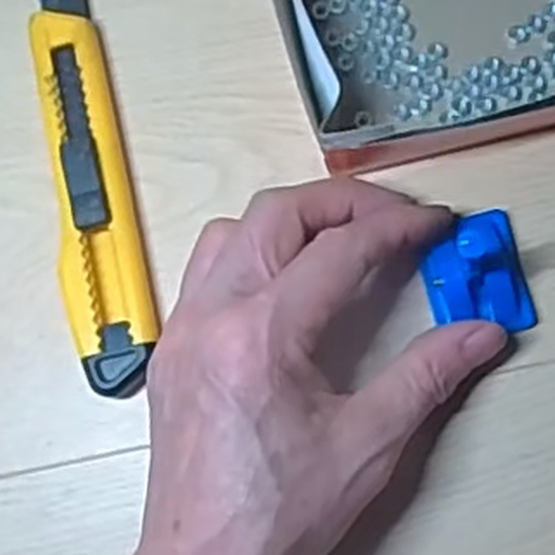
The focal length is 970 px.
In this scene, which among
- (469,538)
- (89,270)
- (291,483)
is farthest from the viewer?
(89,270)

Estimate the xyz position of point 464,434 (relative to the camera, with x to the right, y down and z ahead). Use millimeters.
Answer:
(66, 56, 336)

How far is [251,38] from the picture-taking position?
0.382 m

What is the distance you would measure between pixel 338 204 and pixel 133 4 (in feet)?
0.414

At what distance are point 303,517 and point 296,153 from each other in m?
0.145

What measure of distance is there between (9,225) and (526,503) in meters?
0.219

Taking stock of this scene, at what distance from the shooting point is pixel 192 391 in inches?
11.75

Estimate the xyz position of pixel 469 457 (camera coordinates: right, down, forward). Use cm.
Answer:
(6.8, 6.3, 33.4)

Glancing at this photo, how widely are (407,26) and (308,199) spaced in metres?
0.087

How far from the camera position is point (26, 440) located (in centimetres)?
36.6

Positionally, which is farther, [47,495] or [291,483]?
[47,495]

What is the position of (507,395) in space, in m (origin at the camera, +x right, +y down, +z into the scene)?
(0.081, 0.042, 0.335)

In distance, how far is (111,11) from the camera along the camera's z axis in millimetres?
394

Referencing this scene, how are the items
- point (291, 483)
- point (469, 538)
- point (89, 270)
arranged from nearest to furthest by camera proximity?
point (291, 483) → point (469, 538) → point (89, 270)

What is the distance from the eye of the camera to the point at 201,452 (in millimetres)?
294

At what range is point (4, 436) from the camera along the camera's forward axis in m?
0.368

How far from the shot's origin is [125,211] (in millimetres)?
368

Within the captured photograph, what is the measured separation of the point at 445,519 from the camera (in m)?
0.331

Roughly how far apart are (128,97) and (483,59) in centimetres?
13.7

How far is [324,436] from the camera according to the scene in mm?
296

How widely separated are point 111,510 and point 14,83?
0.541 feet

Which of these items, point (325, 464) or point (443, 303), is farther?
point (443, 303)
